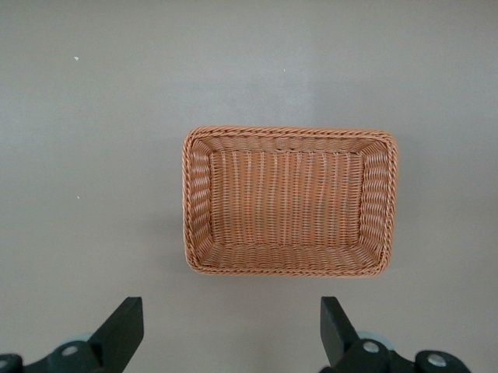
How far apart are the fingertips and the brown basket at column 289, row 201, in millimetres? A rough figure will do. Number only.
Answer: 389
